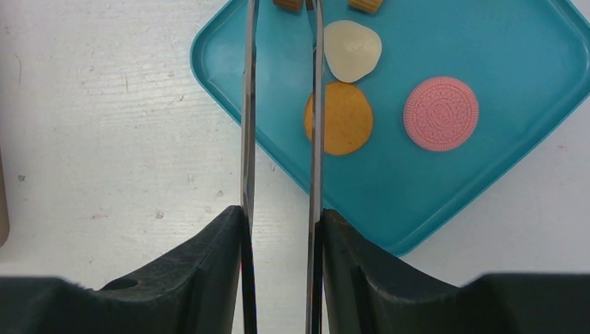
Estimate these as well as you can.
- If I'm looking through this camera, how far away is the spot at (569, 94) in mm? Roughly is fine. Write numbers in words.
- Two hundred thirty millimetres
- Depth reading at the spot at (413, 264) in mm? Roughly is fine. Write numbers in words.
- Two hundred forty-eight millimetres
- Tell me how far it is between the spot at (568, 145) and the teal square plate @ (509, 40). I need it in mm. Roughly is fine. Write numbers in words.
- Seventy-seven millimetres
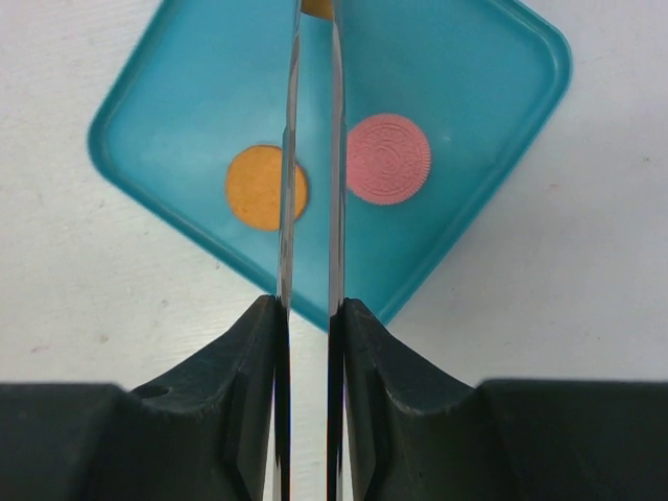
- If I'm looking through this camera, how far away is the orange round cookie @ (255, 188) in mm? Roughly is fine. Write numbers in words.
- Two hundred twenty-nine millimetres
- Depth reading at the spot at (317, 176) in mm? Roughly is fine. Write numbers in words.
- Two hundred thirty-four millimetres
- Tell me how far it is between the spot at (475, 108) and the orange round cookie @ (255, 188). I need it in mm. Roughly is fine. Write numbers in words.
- One hundred seventeen millimetres
